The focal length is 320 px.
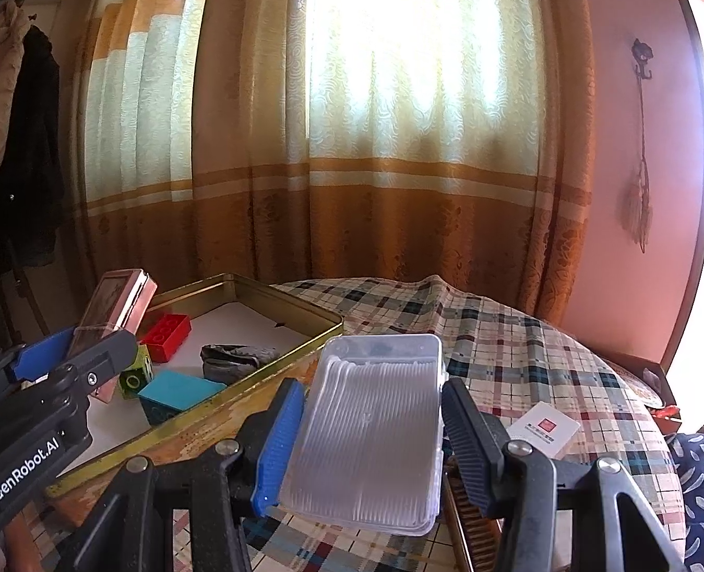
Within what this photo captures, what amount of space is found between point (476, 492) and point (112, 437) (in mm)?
258

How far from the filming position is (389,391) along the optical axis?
11.8cm

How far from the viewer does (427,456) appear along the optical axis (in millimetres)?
93

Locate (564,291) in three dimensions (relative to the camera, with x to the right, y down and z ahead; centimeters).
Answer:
(44.0, 0.6, 56.1)

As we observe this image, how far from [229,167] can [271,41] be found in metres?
0.363

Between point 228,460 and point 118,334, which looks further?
point 118,334

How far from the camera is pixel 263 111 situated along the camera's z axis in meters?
0.709

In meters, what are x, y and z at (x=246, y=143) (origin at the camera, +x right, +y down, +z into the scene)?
(-0.272, -0.365, 0.734)

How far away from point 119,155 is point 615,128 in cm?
160.3

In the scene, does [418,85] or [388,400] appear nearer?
[388,400]

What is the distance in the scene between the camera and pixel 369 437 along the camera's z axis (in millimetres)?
103

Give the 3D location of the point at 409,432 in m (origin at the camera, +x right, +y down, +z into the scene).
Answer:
(0.020, 0.051, 0.102)

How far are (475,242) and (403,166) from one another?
233 millimetres

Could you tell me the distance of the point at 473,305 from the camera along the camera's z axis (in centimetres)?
40.0

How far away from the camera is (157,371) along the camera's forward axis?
0.861 feet

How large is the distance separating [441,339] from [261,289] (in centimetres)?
21.3

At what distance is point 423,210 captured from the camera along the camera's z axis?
665 millimetres

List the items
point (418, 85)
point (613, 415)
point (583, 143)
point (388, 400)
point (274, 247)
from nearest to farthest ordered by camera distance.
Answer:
point (388, 400) → point (613, 415) → point (583, 143) → point (418, 85) → point (274, 247)

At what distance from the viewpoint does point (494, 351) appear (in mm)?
308

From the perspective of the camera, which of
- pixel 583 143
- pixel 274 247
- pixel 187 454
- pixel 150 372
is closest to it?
pixel 187 454

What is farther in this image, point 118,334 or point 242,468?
point 118,334

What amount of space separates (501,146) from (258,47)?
0.660 meters

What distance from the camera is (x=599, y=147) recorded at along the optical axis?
55.6 centimetres
